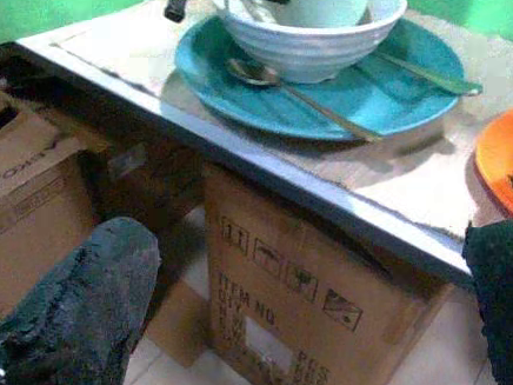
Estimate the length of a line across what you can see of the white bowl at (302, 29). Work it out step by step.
Real size ≈ 12.0 cm
Opposite edges: (229, 33), (393, 25)
Size in the image = √((393 − 229)² + (33 − 25)²) = 164 px
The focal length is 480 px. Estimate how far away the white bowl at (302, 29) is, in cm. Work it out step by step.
Depth = focal length × real size / size in the image = 480 × 12.0 / 164 = 35.1 cm
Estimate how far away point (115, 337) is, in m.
0.08
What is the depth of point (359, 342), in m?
0.59
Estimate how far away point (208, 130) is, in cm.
36.0
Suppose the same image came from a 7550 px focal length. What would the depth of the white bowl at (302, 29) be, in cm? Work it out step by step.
Depth = focal length × real size / size in the image = 7550 × 12.0 / 164 = 552.4 cm
